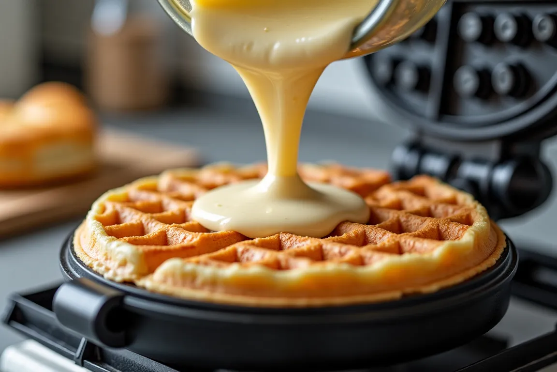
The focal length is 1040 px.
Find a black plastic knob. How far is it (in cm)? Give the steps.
Location: (513, 29)
Edges: (494, 22), (531, 35)
Size in pixels = √((531 − 494)² + (35 − 22)²) = 39 px
Real size ≈ 1.9 cm
Depth = focal length × real size / size in pixels = 1040 × 1.9 / 39 = 50.7 cm
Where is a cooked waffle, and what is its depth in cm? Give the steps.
Location: (285, 261)
Edges: (74, 241), (502, 241)
Size in pixels = 502 − 74 = 428 px
Real size ≈ 17.4 cm
Depth = focal length × real size / size in pixels = 1040 × 17.4 / 428 = 42.3 cm
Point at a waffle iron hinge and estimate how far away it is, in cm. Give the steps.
Location: (480, 170)
Edges: (394, 151), (552, 187)
Size in pixels = √((552 − 394)² + (187 − 151)²) = 162 px
Real size ≈ 8.6 cm
Depth = focal length × real size / size in pixels = 1040 × 8.6 / 162 = 55.2 cm
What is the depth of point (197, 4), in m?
0.451
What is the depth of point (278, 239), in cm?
43.8
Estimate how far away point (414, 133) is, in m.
0.599
